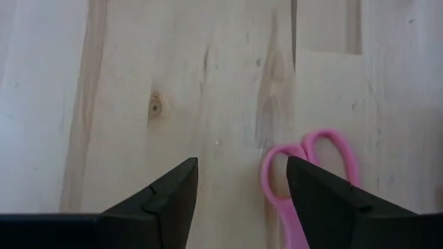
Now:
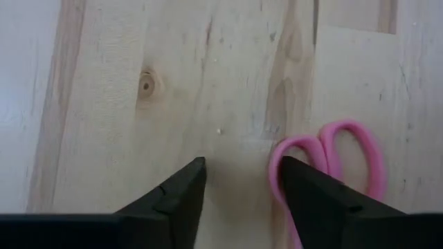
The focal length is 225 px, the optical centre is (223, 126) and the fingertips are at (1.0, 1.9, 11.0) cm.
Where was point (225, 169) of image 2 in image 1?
[223, 175]
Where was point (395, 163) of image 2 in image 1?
[368, 164]
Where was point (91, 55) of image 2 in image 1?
[108, 83]
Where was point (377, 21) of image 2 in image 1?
[346, 45]
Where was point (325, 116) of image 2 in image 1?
[306, 126]
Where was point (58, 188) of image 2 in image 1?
[84, 192]
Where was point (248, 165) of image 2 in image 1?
[242, 171]
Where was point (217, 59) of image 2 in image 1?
[213, 83]
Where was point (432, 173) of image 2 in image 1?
[400, 171]
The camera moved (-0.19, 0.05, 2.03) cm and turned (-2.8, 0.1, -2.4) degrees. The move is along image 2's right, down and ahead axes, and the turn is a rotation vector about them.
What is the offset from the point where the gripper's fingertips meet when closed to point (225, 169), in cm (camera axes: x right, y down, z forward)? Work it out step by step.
Same point in image 1: (223, 175)
Lens distortion: small
Without the rotation = (223, 175) rotated by (2.8, -0.1, 2.4) degrees = (221, 164)
Shift in y = 164 − 169 = -5 px, too small to triangulate
Estimated depth ≈ 10.5 cm
Right of the camera = (x − centre x) × depth / focal length = (225 − 223) × 10.5 / 225 = 0.1 cm
Down from the camera = (y − centre y) × depth / focal length = (169 − 126) × 10.5 / 225 = 2.0 cm
Offset = (right, down, depth) − fingertips = (0.1, 2.0, 10.5) − (1.0, 1.9, 11.0) = (-0.9, 0.1, -0.5) cm
If I closed now, would that point be between the fingertips? yes
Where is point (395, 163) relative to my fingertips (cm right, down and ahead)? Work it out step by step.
Same point in image 1: (368, 164)
Lens distortion: small
Without the rotation = (368, 164) rotated by (2.8, -0.1, 2.4) degrees = (365, 159)
Shift in x = 365 − 395 = -30 px
Pixels from centre = 365 − 223 = 142 px
Depth = (focal length × move right − pixels from centre × move ahead) / shift = (225 × (-0.19) − 142 × 2.03) / (-30) = (-42.75 − 288.26) / (-30) = -331.01 / (-30) = 11.0 cm
Right of the camera = (x − centre x) × depth / focal length = (395 − 223) × 11.0 / 225 = 8.4 cm
Down from the camera = (y − centre y) × depth / focal length = (163 − 126) × 11.0 / 225 = 1.8 cm
Offset = (right, down, depth) − fingertips = (8.4, 1.8, 11.0) − (1.0, 1.9, 11.0) = (7.4, -0.1, 0.0) cm
If I closed now, would that point be between the fingertips? no
